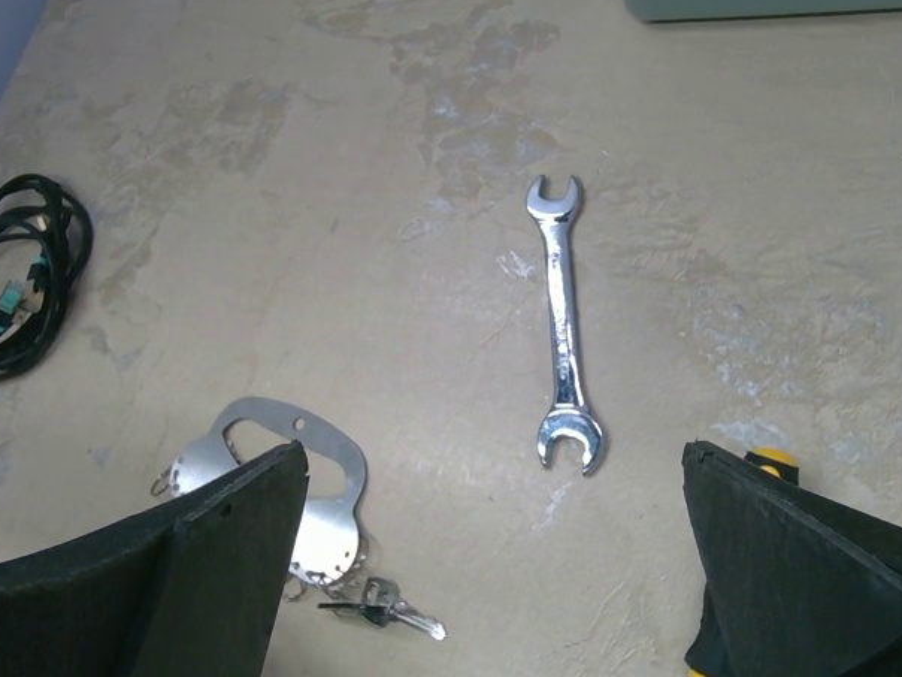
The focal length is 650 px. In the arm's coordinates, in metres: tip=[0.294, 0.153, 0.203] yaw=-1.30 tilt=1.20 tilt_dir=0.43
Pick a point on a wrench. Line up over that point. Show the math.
Wrench: pixel (568, 422)
Spot straight below the gripper: (646, 507)
Error right in the picture ≈ -0.036 m
Error up in the picture ≈ 0.043 m
Picture right, in the arm's axes = (cos(yaw), sin(yaw)) = (cos(-1.30), sin(-1.30)) = (0.267, -0.964)
Picture up, in the arm's axes = (-sin(yaw), cos(yaw)) = (0.964, 0.267)
Move = error right × picture right + error up × picture up = -0.036 × (0.267, -0.964) + 0.043 × (0.964, 0.267) = (0.032, 0.046) m
Goal = tip + move = (0.294, 0.153) + (0.032, 0.046) = (0.326, 0.199) m
Length of the move = √(0.032² + 0.046²) = 0.056 m
Lined up already (within 0.02 m)? 0.056 ≥ 0.02, so no
